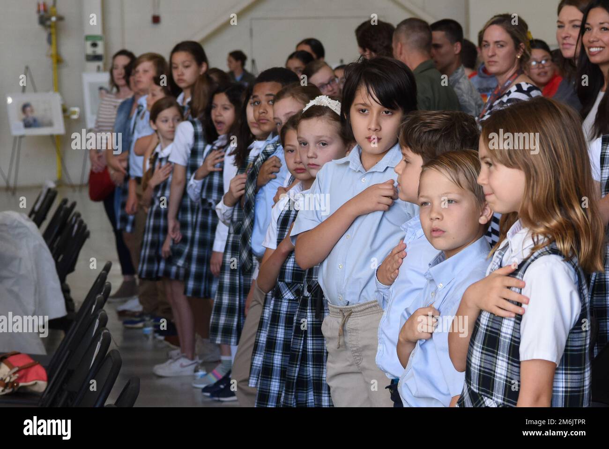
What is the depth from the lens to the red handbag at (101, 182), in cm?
548.8
